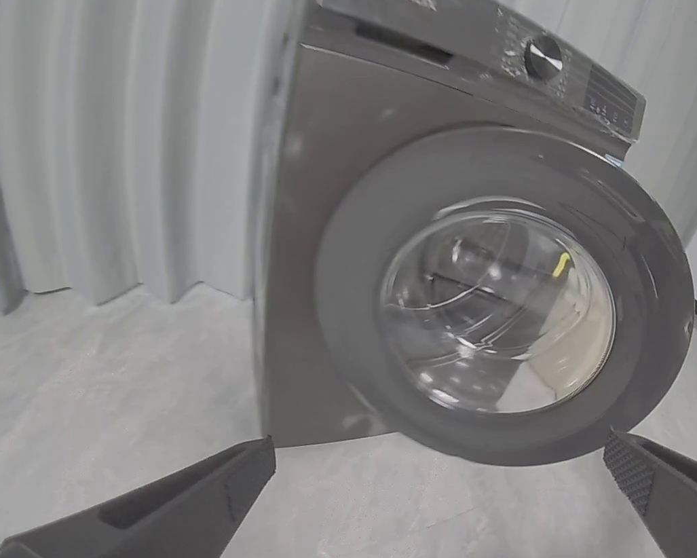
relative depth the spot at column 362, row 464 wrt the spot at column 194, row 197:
-21.6cm
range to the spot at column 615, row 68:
92.8cm
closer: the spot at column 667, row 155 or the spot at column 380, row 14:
The spot at column 380, row 14
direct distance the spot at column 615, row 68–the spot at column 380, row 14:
124.0cm
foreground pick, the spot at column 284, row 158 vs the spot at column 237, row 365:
The spot at column 284, row 158
